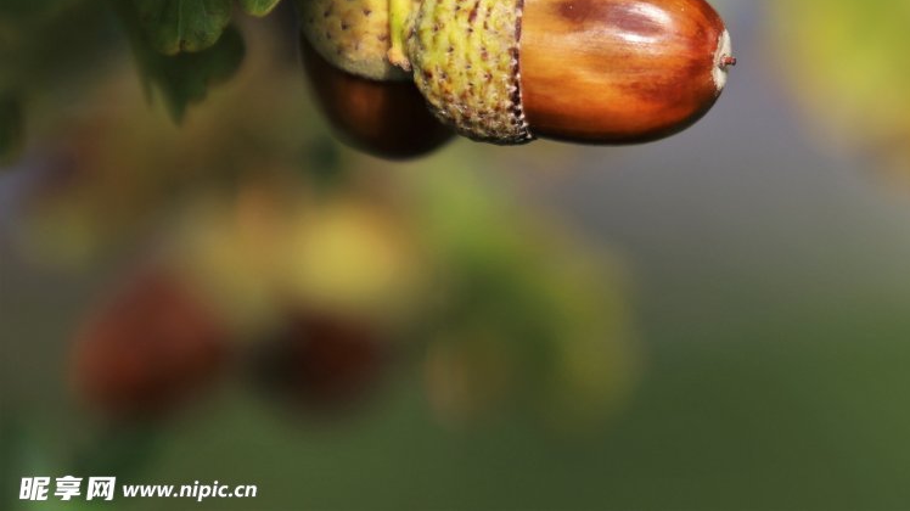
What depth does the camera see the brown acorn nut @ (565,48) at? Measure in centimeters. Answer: The brown acorn nut @ (565,48) sits about 16.7 centimeters away.
